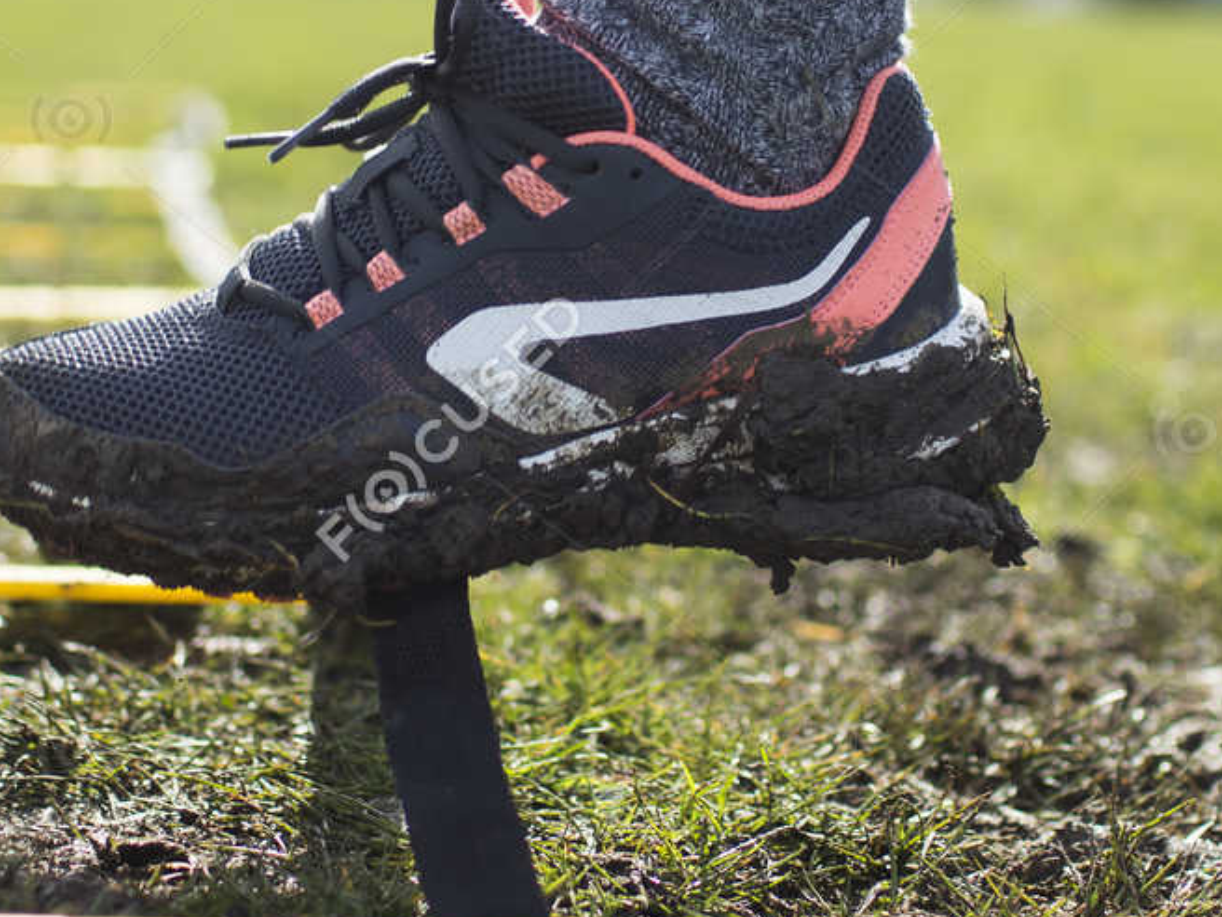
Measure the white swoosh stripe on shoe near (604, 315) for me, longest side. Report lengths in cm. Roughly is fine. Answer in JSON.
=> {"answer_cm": 11}
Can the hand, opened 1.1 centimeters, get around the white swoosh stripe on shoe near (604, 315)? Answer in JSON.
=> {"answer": false}
